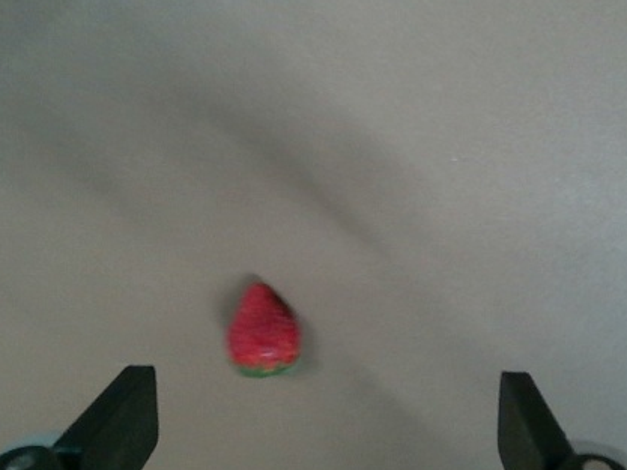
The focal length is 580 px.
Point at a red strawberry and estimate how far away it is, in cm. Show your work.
Location: (265, 334)
Opposite edges: (263, 284), (263, 376)
Span in the image = 376 − 284 = 92 px
True span ≈ 3.9 cm
Depth = focal length × true span / span in the image = 580 × 3.9 / 92 = 24.6 cm
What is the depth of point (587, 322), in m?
0.248
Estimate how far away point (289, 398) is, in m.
0.266
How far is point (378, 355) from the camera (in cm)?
25.9
